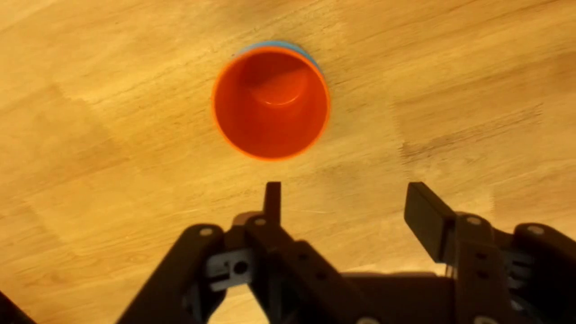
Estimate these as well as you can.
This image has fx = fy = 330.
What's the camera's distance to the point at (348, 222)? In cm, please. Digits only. 38.6
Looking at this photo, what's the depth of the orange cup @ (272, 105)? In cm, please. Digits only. 30.7
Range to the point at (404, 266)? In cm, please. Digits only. 41.5
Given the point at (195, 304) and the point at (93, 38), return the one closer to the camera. point at (195, 304)
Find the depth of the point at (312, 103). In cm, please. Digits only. 26.6
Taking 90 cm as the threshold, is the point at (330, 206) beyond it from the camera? No
